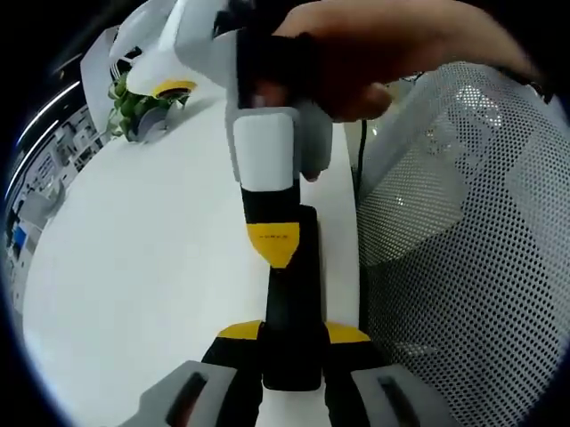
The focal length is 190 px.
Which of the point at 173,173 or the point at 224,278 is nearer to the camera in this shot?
the point at 224,278

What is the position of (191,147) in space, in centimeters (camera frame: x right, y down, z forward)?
(-19.5, -15.3, 29.8)

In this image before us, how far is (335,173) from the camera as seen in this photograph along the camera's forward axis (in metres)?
0.227

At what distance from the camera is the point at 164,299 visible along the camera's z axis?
132 mm

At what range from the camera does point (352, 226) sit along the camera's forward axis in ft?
0.577

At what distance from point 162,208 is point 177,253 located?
0.274 feet

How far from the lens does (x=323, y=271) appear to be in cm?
14.9

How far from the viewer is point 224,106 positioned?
1.518 feet

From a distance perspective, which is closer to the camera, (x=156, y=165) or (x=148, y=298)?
(x=148, y=298)

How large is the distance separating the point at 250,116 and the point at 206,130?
0.393 metres

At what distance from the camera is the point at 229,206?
196mm

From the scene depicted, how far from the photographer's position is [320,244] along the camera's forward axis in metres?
0.165

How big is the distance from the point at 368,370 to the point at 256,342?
5.4 centimetres

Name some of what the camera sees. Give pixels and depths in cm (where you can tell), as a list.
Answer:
- black remote control (294,298): 11.3 cm
- mesh chair (463,267)
- white table (134,267): 14.9 cm
- potted plant (134,107)

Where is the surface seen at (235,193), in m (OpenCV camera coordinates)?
(-0.068, -0.039, 0.209)

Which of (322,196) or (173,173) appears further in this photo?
(173,173)

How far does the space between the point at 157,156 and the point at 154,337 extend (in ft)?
1.149

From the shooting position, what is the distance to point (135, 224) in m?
0.186
